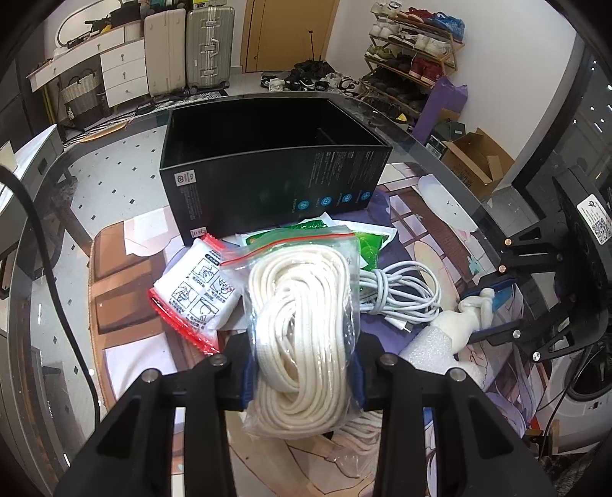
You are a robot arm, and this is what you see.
(1) Say which is nearer to the lens: pixel x=450, y=138 or the open black box located at x=268, y=161.
Solution: Should be the open black box located at x=268, y=161.
(2) Is the toy located at x=465, y=321 in front of pixel x=269, y=82, as seen from the camera? Return a boolean.
Solution: True
(3) distance the open black box located at x=268, y=161 and the toy located at x=465, y=321
Measure in millimetres.
Solution: Approximately 190 millimeters.
(4) Next, the distance between pixel x=142, y=291 and pixel x=450, y=138. Measure in millimetres.
Solution: About 1507 millimeters.
(5) Could you tell me how far apart pixel x=222, y=154 and pixel x=210, y=267 really are in millimetres?
Solution: Approximately 148 millimeters.
(6) Depth check: which is nearer the camera, pixel x=222, y=154 or pixel x=142, y=291?
Solution: Closer: pixel x=142, y=291
